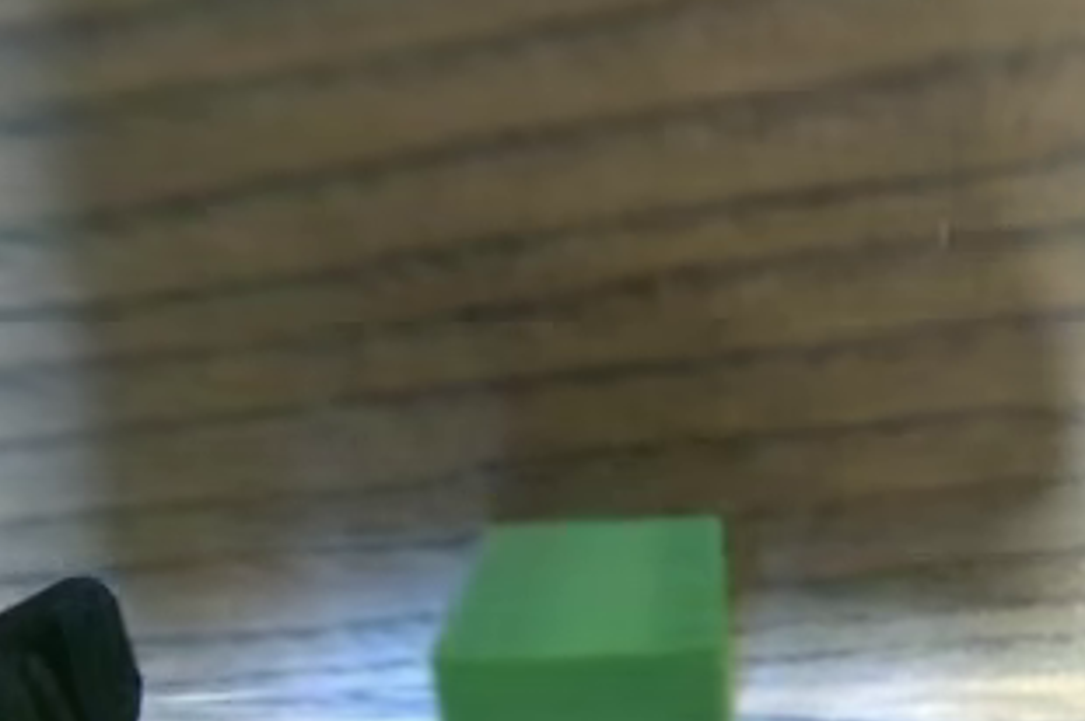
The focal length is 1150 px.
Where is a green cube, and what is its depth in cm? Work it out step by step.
Location: (582, 663)
Edge pixels: (444, 713), (730, 703)
Apparent size = √((730 - 444)² + (713 - 703)²) = 286 px
True size ≈ 2.5 cm
Distance from the camera = focal length · true size / apparent size = 1150 · 2.5 / 286 = 10.1 cm
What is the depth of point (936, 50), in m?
0.116
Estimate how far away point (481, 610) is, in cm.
10.8
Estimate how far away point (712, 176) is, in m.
0.120
